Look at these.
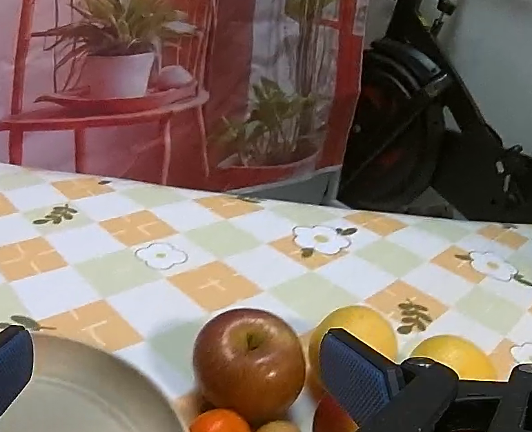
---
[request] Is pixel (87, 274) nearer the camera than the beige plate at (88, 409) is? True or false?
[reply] False.
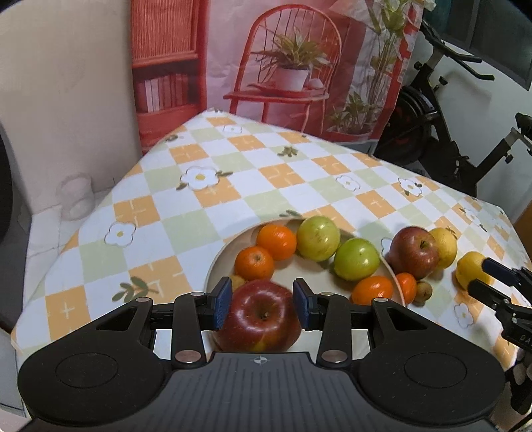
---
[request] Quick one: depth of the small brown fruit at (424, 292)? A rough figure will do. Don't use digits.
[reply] Nine inches.
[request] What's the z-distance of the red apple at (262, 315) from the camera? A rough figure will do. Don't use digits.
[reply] Six inches.
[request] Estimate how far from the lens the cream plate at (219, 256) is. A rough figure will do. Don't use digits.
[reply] Nine inches.
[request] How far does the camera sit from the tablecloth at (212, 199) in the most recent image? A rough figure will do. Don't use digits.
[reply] Thirteen inches.
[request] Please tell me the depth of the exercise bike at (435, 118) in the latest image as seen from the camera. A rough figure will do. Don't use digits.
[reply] Thirty-nine inches.
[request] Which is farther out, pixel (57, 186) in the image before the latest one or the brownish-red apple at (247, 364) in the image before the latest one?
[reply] Pixel (57, 186) in the image before the latest one.
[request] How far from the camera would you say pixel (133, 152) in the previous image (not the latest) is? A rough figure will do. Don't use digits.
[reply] Thirty-nine inches.
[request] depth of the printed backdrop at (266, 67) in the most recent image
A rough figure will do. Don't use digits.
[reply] Twenty-seven inches.
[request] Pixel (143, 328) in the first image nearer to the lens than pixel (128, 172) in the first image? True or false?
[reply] True.
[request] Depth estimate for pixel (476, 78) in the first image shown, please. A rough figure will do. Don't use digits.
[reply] Fifty-eight inches.
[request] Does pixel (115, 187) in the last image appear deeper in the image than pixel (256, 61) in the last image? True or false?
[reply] False.
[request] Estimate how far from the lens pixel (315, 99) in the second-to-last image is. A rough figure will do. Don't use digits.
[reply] Fifty-one inches.
